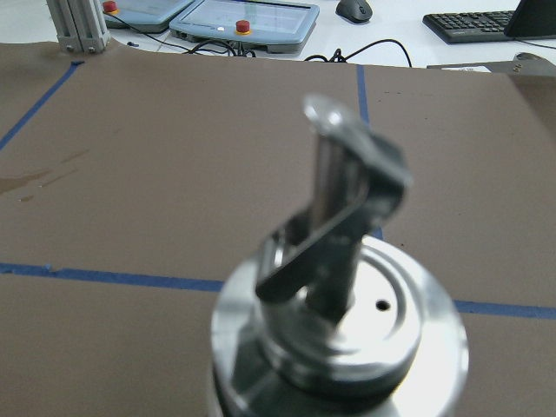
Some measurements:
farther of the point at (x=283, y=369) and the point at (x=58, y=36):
the point at (x=58, y=36)
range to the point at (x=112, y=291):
307 mm
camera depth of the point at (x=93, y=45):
567 mm
